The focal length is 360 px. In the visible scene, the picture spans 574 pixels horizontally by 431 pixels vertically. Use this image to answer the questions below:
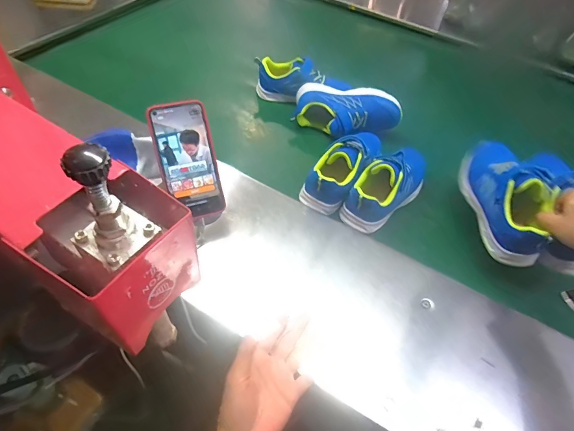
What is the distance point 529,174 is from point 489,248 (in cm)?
12.3

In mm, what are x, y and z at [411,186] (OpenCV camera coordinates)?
(213, -49, 618)

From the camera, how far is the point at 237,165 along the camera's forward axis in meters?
0.72

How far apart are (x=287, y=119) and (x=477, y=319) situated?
504 millimetres

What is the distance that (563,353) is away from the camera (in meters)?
0.47

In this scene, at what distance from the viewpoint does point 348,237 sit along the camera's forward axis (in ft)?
1.87

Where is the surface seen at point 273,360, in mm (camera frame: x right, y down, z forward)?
(-16, 171, 427)

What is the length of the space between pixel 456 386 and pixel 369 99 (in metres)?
0.50

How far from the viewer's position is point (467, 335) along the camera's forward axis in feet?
1.58

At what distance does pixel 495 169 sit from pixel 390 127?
0.22 meters

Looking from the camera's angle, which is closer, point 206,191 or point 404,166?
point 206,191

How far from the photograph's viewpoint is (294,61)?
0.78m

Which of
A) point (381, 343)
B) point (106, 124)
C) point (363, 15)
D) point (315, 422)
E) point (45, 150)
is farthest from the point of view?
point (363, 15)

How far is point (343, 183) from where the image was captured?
1.939 ft

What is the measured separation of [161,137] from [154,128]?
0.049 feet

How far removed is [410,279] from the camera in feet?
1.74

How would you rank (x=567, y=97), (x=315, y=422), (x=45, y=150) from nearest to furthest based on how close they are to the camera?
1. (x=45, y=150)
2. (x=315, y=422)
3. (x=567, y=97)

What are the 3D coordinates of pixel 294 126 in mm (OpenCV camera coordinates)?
(15, -183, 750)

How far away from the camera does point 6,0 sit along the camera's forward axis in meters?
1.28

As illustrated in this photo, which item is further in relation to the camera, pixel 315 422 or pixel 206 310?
pixel 206 310

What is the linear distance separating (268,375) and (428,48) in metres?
1.07

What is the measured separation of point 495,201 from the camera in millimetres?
532
